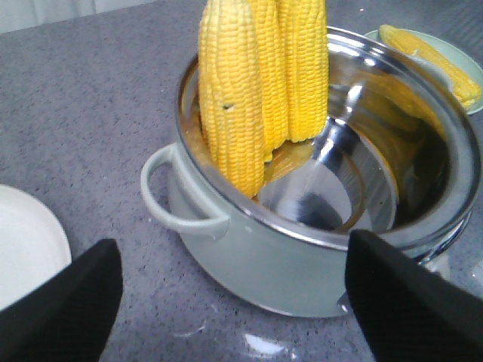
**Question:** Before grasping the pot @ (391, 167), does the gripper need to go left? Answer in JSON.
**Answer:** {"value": false}

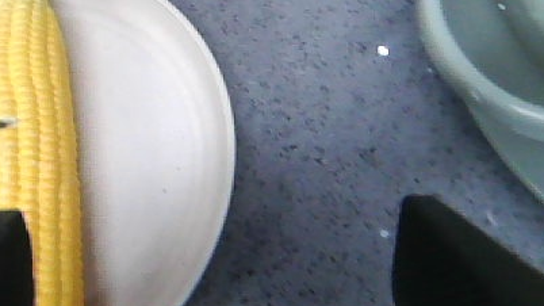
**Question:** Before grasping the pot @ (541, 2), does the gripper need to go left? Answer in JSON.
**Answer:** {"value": false}

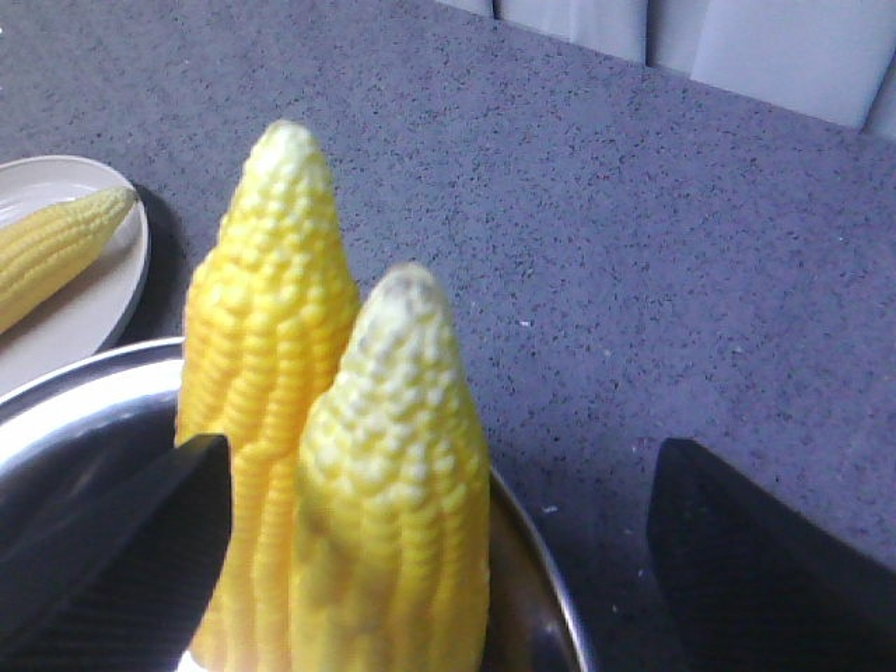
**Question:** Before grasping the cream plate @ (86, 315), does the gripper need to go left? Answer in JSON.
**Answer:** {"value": true}

